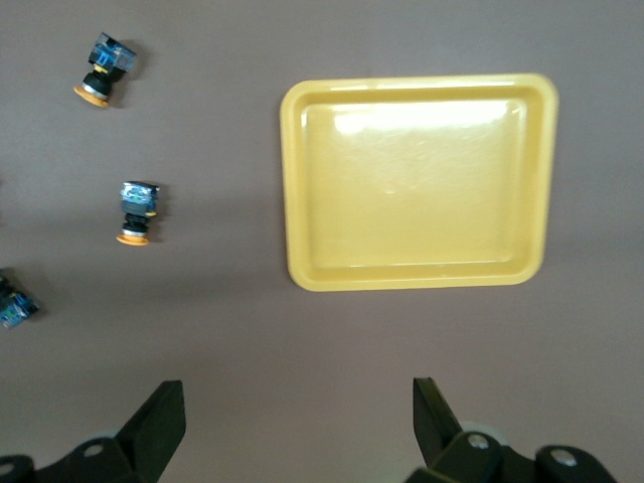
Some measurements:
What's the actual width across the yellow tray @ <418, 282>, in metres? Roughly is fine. 0.33 m
